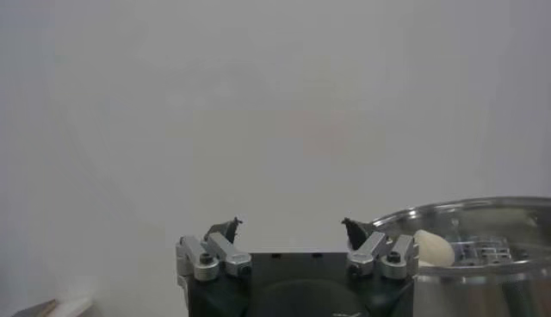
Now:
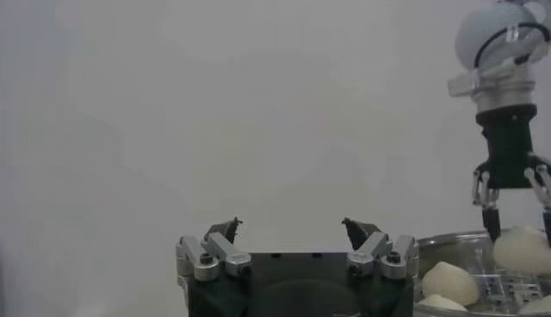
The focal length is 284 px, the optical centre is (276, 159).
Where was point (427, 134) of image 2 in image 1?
[409, 111]
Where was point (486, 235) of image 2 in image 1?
[462, 205]
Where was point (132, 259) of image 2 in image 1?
[118, 241]
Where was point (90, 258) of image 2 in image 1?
[76, 241]
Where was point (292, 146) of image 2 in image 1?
[277, 124]
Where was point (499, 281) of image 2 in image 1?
[473, 247]
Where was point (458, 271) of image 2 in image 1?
[436, 239]
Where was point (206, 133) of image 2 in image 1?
[190, 112]
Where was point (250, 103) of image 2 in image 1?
[234, 82]
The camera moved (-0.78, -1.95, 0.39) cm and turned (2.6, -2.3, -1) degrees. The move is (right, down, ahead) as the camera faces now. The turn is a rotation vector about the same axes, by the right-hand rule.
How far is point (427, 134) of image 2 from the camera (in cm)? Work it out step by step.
Match in image 1: (409, 111)
Lens distortion: small
Corrected for the turn = (409, 111) rotated by (-2.6, 2.3, 1) degrees = (423, 126)
Shift in y = 126 − 134 = -8 px, too small to triangulate
Depth by eye ≈ 66.0 cm
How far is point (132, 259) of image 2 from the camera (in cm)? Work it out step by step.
Match in image 1: (118, 241)
Lens distortion: small
Corrected for the turn = (118, 241) rotated by (-2.6, 2.3, 1) degrees = (129, 251)
Shift in y = 251 − 259 = -8 px, too small to triangulate
Depth by eye ≈ 66.7 cm
